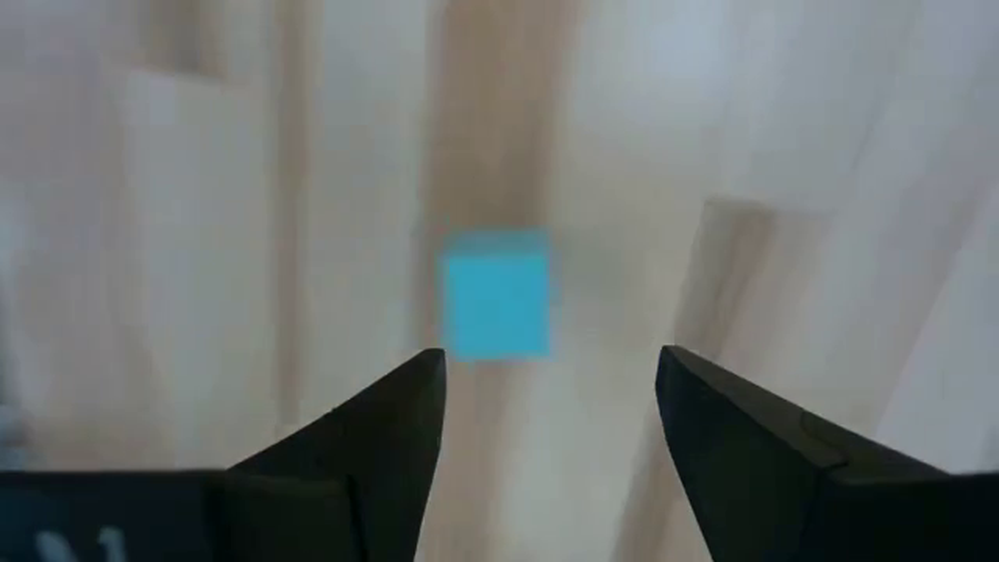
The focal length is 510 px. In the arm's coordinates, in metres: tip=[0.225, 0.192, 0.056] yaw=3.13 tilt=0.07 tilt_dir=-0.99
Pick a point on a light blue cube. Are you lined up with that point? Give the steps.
Light blue cube: at (498, 297)
Spot straight below the gripper: (550, 313)
Gap right in the picture ≈ -0.015 m
Gap up in the picture ≈ 0.005 m
Picture right, in the arm's axes = (cos(yaw), sin(yaw)) = (cos(3.13), sin(3.13)) = (-1.000, 0.012)
Picture up, in the arm's axes = (-sin(yaw), cos(yaw)) = (-0.012, -1.000)
Move = gap right * picture right + gap up * picture up = -0.015 * (-1.000, 0.012) + 0.005 * (-0.012, -1.000) = (0.015, -0.005) m
Goal = tip + move = (0.225, 0.192) + (0.015, -0.005) = (0.240, 0.187) m
Distance to move = sqrt(0.015^2 + (-0.005)^2) = 0.016 m
Lined up (within 0.02 m)? 0.016 < 0.02, so yes
